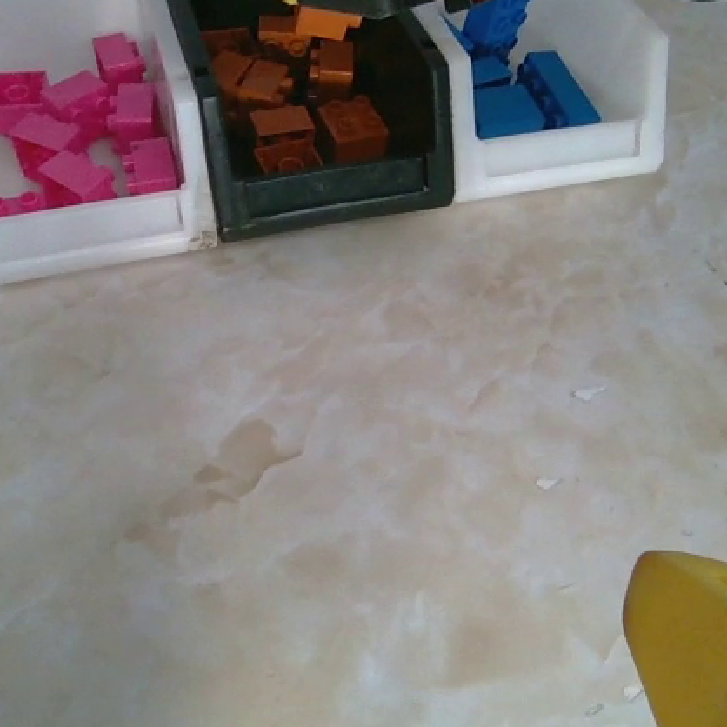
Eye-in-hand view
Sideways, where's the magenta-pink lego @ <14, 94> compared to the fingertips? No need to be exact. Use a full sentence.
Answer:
The TCP must translate sideways to align with the magenta-pink lego @ <14, 94>, by 15 cm to the left.
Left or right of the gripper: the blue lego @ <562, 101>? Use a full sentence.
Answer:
To grasp the blue lego @ <562, 101>, the jaws have to slide right.
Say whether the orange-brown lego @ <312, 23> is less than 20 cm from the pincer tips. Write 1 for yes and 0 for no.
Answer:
0
